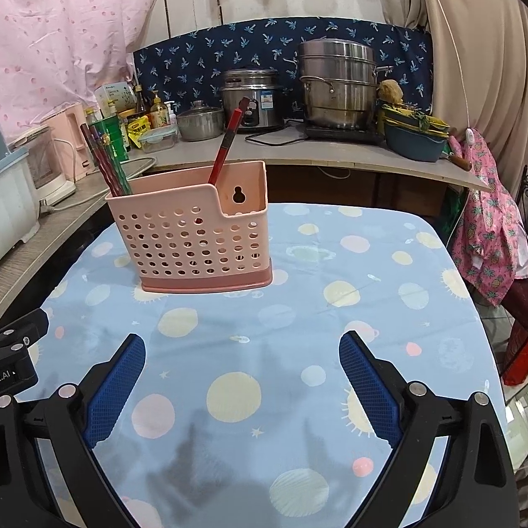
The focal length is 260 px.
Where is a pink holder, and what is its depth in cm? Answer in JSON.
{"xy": [194, 236], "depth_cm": 28.3}
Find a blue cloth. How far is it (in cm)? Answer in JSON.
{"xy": [242, 423], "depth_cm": 20.1}
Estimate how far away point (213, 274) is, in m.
0.319
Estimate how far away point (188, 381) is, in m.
0.239
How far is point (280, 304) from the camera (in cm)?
30.4
